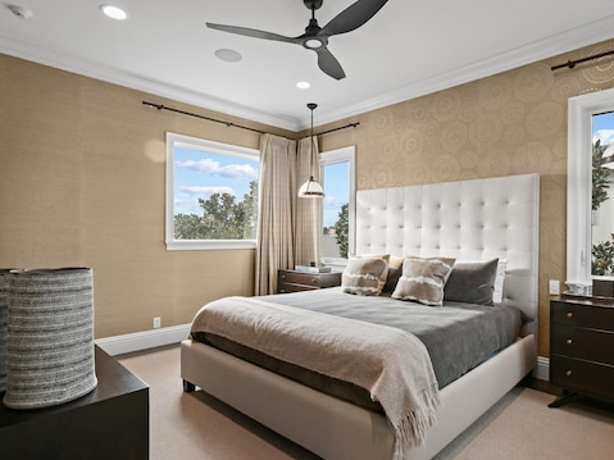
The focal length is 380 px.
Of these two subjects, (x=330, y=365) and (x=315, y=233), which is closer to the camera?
(x=330, y=365)

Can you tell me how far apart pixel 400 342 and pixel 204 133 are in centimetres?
369

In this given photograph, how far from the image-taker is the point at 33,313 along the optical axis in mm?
886

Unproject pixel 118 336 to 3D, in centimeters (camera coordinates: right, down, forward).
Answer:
(-187, 107, 401)

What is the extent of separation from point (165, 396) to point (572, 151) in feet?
12.3

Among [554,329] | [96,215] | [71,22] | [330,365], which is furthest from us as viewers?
[96,215]

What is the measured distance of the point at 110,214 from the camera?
403 cm

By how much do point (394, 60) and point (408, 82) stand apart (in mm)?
550

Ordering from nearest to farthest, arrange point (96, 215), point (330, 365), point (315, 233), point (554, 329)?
point (330, 365) < point (554, 329) < point (96, 215) < point (315, 233)

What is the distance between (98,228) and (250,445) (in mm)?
2710

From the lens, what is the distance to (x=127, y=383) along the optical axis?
3.26 ft

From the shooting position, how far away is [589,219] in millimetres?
2877

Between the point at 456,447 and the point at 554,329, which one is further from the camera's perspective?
the point at 554,329

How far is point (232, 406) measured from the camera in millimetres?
2612

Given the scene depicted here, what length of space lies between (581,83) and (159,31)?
3.41 m

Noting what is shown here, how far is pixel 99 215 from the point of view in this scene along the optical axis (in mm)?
3955

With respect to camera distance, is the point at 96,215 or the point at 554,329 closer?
the point at 554,329

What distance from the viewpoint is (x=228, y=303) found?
289cm

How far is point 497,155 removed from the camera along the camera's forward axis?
3.38 metres

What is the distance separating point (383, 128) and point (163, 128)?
97.5 inches

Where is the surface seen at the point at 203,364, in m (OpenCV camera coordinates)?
(-0.74, 0.98, 2.83)

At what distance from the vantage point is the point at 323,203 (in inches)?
211

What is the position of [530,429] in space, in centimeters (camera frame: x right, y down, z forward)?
(143, 128, 228)
